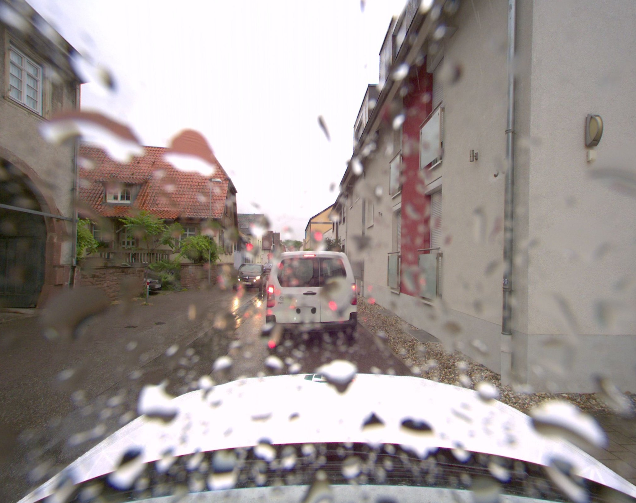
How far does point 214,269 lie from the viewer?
19.0 meters

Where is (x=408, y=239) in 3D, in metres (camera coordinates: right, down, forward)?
(2.40, -0.32, 7.89)

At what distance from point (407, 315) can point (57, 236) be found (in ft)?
32.4

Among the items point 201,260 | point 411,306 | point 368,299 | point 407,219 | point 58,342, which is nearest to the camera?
point 58,342

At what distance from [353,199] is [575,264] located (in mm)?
14519

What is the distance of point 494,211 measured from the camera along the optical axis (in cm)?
427

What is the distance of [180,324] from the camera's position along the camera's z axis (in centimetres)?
750

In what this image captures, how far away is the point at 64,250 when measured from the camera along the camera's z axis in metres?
8.83

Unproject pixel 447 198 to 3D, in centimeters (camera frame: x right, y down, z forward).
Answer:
(250, -99, 572)

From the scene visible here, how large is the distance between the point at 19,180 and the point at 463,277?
1086 centimetres

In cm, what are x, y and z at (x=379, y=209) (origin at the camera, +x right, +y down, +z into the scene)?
(231, -152, 1106)

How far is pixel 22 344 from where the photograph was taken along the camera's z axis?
536 centimetres

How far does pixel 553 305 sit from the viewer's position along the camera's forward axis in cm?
361

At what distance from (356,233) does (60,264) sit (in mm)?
12183

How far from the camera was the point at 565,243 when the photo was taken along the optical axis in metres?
3.65

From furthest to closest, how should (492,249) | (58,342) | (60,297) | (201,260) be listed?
(201,260)
(60,297)
(58,342)
(492,249)

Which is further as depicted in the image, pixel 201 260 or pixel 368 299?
pixel 201 260

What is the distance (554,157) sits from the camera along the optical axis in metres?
3.68

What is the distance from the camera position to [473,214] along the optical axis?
4.80 metres

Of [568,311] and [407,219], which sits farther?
[407,219]

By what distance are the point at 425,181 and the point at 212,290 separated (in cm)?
1275

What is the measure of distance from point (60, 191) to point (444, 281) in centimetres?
1037

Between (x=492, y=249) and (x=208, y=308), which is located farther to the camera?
(x=208, y=308)
